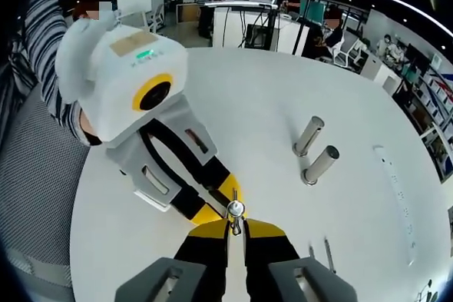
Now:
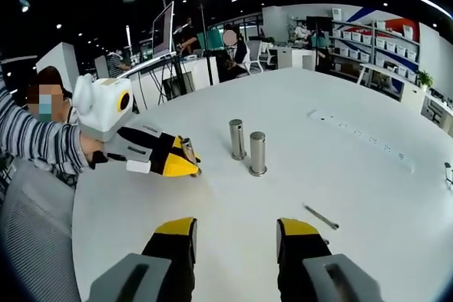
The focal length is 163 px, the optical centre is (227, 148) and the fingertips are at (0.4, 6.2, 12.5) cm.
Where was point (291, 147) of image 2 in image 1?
[346, 172]
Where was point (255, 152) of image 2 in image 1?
[320, 163]
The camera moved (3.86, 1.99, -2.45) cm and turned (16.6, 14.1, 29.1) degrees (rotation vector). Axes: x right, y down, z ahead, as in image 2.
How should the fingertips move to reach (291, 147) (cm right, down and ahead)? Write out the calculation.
Match in image 1: (346, 172)
Lens distortion: too large to triangulate
Estimated depth ≈ 27.8 cm
Right of the camera ≈ 11.4 cm
Down from the camera ≈ -0.3 cm
From the fingertips = (right, down, depth) − fingertips = (11.4, -0.3, 27.8) − (0.4, 6.2, 12.5) = (11.0, -6.5, 15.3) cm
If I closed now, would that point be between the fingertips? no
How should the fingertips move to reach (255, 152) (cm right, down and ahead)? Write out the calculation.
Match in image 1: (320, 163)
Lens distortion: too large to triangulate
Estimated depth ≈ 21.1 cm
Right of the camera = (x − centre x) × depth / focal length = (255 − 227) × 21.1 / 163 = 3.6 cm
Down from the camera = (y − centre y) × depth / focal length = (152 − 148) × 21.1 / 163 = 0.5 cm
From the fingertips = (right, down, depth) − fingertips = (3.6, 0.5, 21.1) − (0.4, 6.2, 12.5) = (3.2, -5.7, 8.6) cm
If I closed now, would that point be between the fingertips? no
